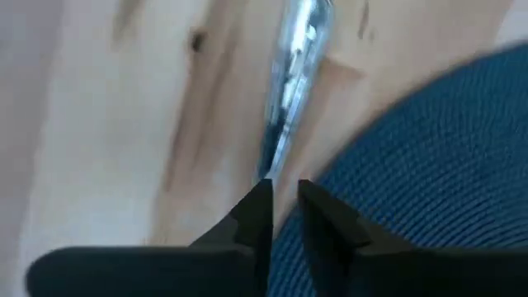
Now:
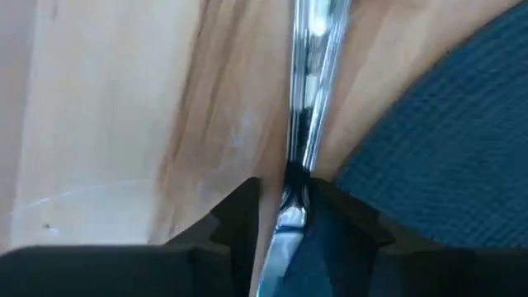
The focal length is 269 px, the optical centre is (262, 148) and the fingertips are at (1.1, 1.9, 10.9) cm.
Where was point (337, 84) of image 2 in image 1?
[299, 132]
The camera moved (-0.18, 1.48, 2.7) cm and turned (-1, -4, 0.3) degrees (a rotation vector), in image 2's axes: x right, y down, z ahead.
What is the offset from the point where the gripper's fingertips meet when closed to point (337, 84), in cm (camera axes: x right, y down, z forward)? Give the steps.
In image 1: (299, 132)
Lens distortion: small
Corrected for the turn = (299, 132) rotated by (1, 4, -0.3) degrees = (318, 127)
Parallax in y = 127 - 84 = 43 px
Pixels from centre = 127 - 148 = -21 px
Depth = (focal length * move down - pixels from centre * move ahead) / parallax = (269 * 1.48 - (-21) * 2.7) / 43 = (398.12 - (-56.7)) / 43 = 454.82 / 43 = 10.6 cm
Right of the camera = (x - centre x) * depth / focal length = (337 - 262) * 10.6 / 269 = 3.0 cm
Down from the camera = (y - centre y) * depth / focal length = (84 - 148) * 10.6 / 269 = -2.5 cm
Offset = (right, down, depth) - fingertips = (3.0, -2.5, 10.6) - (1.1, 1.9, 10.9) = (1.9, -4.4, -0.3) cm
Between the fingers? no
